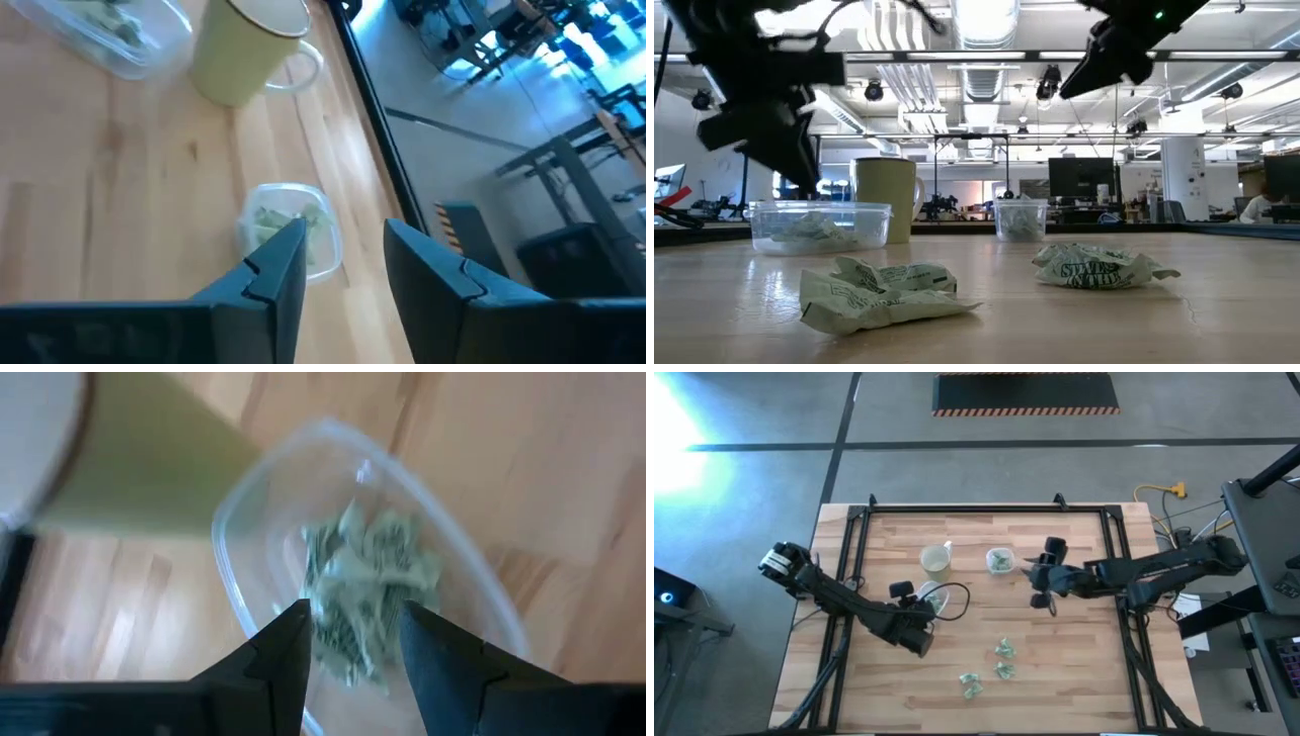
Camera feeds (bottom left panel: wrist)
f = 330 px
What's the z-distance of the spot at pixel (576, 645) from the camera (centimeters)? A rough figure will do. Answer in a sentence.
Measured from the camera, the spot at pixel (576, 645) is 14 cm away.

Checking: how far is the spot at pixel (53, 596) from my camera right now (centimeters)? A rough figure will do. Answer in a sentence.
From the lens, the spot at pixel (53, 596) is about 32 cm away.

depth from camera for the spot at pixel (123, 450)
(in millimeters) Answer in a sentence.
In camera coordinates, the spot at pixel (123, 450) has a depth of 123 mm.

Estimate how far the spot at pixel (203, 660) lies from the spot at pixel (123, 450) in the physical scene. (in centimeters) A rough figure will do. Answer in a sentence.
The 3D distance between the spot at pixel (123, 450) and the spot at pixel (203, 660) comes to 15 cm.

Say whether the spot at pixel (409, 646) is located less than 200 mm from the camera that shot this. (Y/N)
Y.

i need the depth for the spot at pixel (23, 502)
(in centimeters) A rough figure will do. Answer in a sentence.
The estimated depth of the spot at pixel (23, 502) from the camera is 12 cm.

